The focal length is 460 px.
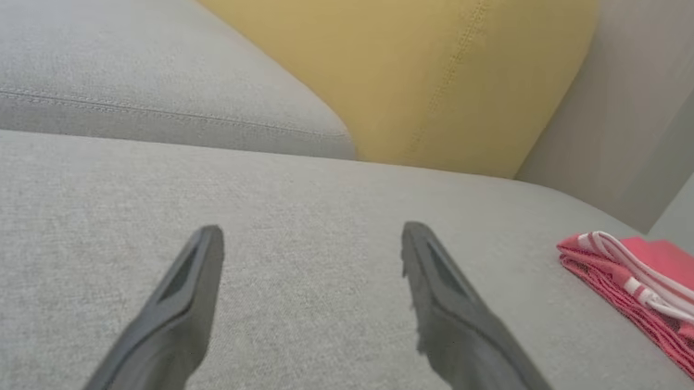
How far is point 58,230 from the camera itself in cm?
18.3

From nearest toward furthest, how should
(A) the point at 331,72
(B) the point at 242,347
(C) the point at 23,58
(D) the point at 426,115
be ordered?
(B) the point at 242,347
(C) the point at 23,58
(D) the point at 426,115
(A) the point at 331,72

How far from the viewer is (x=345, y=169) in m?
0.363

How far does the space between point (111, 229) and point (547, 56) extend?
651 millimetres

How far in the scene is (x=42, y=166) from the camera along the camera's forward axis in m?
0.219

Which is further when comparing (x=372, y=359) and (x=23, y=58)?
(x=23, y=58)

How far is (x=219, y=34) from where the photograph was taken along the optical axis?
2.388 ft

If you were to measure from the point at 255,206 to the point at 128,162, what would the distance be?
0.255 ft

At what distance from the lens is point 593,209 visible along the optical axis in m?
0.591

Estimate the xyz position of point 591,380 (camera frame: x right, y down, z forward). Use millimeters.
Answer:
(120, 92, 238)

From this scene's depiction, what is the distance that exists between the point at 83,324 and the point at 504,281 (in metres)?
0.234

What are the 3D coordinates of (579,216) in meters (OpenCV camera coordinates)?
(0.253, 0.023, 0.520)

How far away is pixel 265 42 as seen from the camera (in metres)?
0.919

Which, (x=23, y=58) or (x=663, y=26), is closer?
(x=23, y=58)

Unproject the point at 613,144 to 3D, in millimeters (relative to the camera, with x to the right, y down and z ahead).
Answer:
(400, -76, 711)

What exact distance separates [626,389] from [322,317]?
0.164 m

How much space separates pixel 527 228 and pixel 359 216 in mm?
176

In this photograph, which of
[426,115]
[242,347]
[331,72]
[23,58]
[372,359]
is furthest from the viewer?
[331,72]

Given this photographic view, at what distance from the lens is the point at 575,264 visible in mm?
346

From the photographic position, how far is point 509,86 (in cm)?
66.4

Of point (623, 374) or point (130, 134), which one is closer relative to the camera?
point (623, 374)

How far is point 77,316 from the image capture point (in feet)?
0.493

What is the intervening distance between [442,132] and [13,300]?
0.586 m
